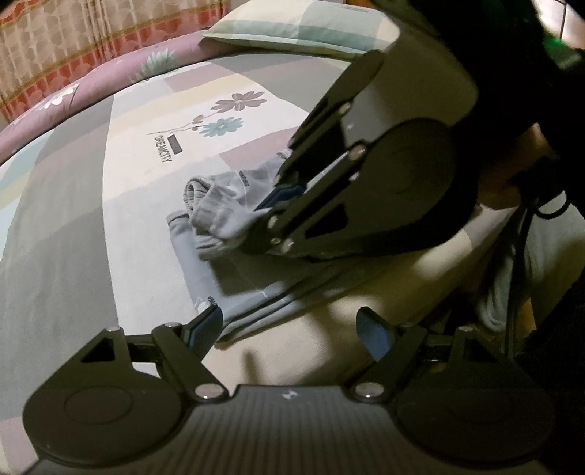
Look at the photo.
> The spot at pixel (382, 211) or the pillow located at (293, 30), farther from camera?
pillow located at (293, 30)
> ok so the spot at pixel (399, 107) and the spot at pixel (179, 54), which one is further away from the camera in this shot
spot at pixel (179, 54)
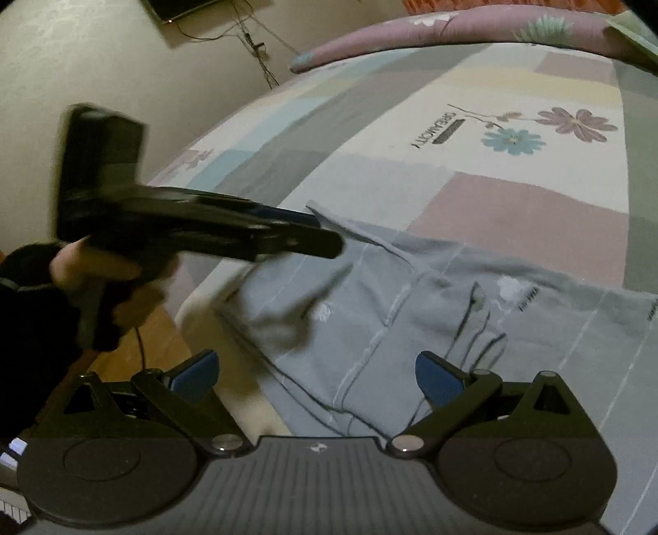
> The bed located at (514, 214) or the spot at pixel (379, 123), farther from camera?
spot at pixel (379, 123)
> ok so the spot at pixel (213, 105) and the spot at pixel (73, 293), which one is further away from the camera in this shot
spot at pixel (213, 105)
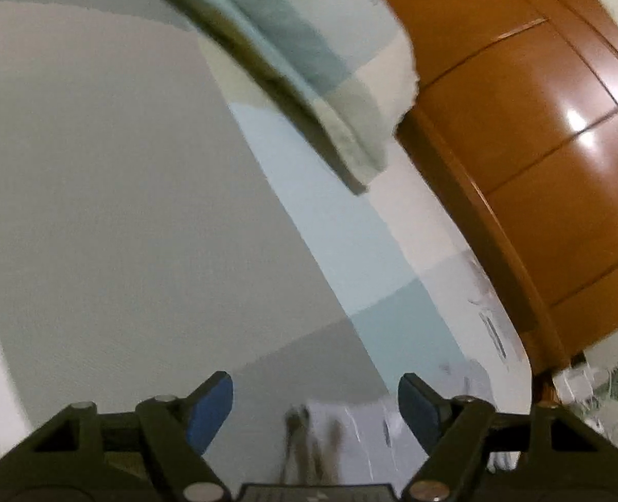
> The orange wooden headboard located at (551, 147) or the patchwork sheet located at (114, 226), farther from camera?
orange wooden headboard
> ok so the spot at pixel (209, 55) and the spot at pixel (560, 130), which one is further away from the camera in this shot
spot at pixel (560, 130)
